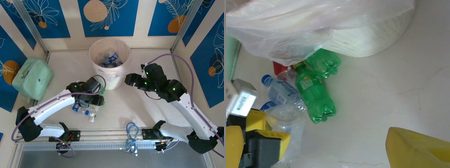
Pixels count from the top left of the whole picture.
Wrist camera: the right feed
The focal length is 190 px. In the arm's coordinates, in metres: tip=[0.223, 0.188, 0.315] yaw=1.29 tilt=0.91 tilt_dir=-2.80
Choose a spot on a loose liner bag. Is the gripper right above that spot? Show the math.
Loose liner bag: at (318, 1)
Where the gripper would land: (417, 119)
Offset right in the picture: about -0.031 m
Offset up in the picture: about 0.110 m
Picture right, in the arm's axes = (cos(yaw), sin(yaw)) = (cos(1.29), sin(1.29)) = (0.277, 0.961)
Picture up, in the arm's axes = (-sin(yaw), cos(yaw)) = (-0.961, 0.277)
Move = offset right * picture right + offset up * picture up = -0.031 * (0.277, 0.961) + 0.110 * (-0.961, 0.277) = (-0.114, 0.001) m
Target = tip + move = (0.223, 0.188) + (-0.114, 0.001) = (0.109, 0.189) m
Distance to move = sqrt((-0.114)^2 + 0.001^2) = 0.114 m
Lined up (within 0.02 m)? 0.114 >= 0.02, so no
